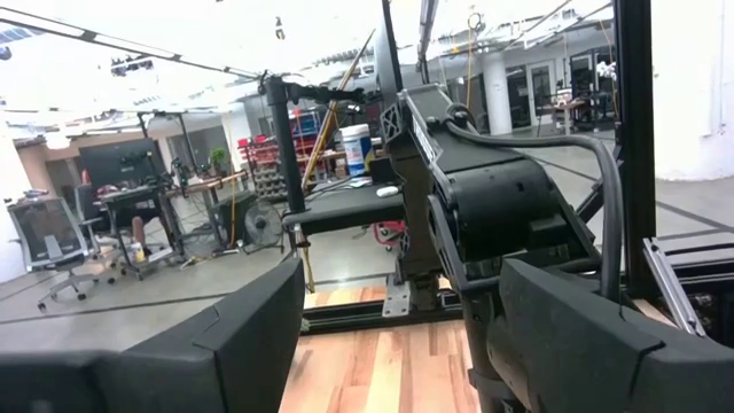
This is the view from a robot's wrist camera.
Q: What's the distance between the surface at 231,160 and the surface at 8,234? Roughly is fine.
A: 2.6 m
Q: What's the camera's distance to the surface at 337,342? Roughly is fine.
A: 0.7 m
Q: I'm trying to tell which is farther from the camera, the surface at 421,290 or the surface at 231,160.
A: the surface at 231,160
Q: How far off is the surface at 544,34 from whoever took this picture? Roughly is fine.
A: 4.6 m
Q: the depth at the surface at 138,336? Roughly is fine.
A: 2.8 m
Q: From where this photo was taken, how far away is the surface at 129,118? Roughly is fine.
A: 4.7 m
